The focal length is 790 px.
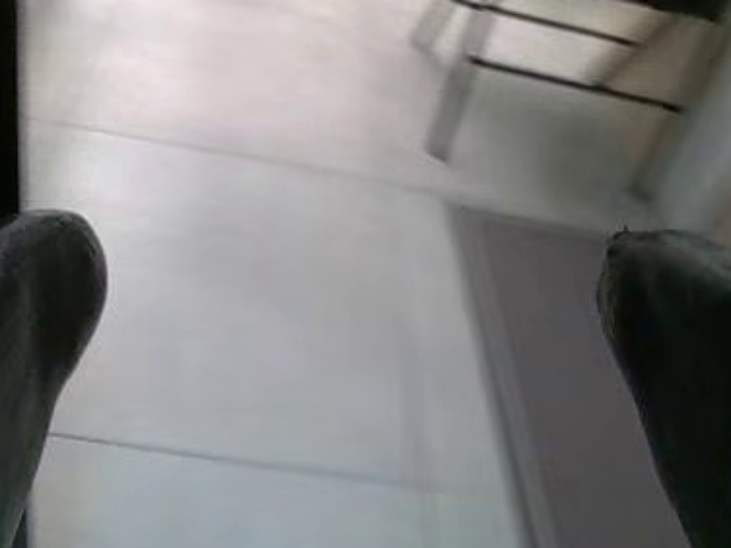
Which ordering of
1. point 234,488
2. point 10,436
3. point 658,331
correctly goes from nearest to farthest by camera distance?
point 10,436, point 658,331, point 234,488

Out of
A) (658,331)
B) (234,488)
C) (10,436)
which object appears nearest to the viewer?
(10,436)

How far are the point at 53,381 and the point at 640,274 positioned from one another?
70 mm

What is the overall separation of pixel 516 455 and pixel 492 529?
0.108 metres

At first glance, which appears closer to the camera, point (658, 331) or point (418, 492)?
point (658, 331)

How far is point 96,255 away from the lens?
0.098 metres

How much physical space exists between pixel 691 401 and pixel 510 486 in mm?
934

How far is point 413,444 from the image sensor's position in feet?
3.253

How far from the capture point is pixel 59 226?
8.9 centimetres

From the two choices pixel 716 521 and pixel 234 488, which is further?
pixel 234 488

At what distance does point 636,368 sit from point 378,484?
0.876 meters

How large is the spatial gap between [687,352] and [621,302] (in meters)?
0.015

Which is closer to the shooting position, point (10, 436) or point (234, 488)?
point (10, 436)

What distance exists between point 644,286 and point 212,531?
2.724ft

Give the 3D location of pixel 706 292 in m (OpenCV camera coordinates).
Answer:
(0.035, 0.002, 0.085)

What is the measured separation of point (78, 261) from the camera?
0.094 meters

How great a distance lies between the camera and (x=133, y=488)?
2.825 ft

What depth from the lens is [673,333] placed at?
0.091 metres

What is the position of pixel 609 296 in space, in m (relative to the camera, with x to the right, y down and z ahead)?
(0.031, 0.003, 0.106)

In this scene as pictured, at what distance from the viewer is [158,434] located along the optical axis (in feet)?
2.979

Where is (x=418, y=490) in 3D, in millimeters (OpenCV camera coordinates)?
(59, 249, 950)

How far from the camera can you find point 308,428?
968mm

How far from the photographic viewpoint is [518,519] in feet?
3.137
